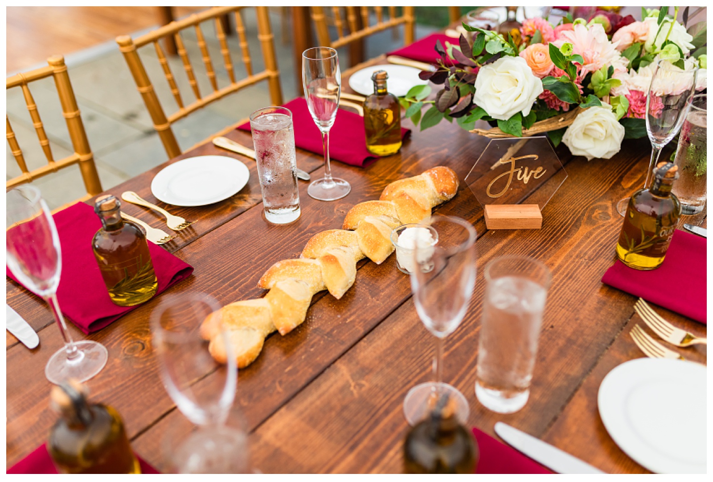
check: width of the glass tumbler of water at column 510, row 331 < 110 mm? Yes.
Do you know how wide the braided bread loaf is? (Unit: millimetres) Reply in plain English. I'd put it at 77 mm.
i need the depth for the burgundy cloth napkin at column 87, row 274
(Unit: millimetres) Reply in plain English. Its depth is about 1024 mm.
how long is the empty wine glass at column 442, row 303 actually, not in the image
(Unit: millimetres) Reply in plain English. About 192 mm.
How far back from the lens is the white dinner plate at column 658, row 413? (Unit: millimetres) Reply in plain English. Maybe 798 mm.
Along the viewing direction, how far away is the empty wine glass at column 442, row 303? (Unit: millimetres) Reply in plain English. It's roughly 750 mm from the lens.
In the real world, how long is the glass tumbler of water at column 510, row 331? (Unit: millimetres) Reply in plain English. Roughly 153 mm at its longest.
